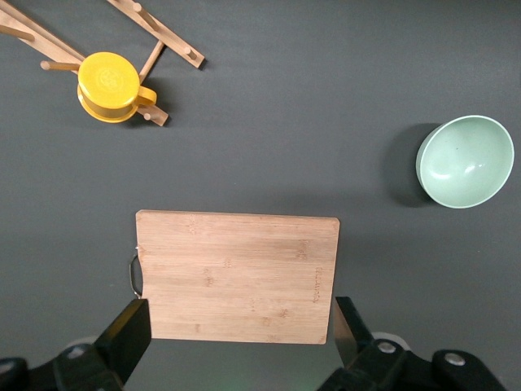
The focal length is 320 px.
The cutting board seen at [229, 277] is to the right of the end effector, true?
no

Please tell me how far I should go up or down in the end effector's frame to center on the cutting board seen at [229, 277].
104 mm down

